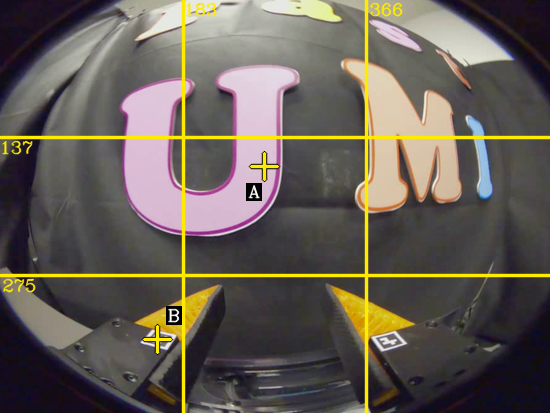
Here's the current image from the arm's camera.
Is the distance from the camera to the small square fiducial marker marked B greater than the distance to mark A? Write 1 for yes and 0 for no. 0
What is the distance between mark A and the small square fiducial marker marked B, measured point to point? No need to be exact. 10 inches.
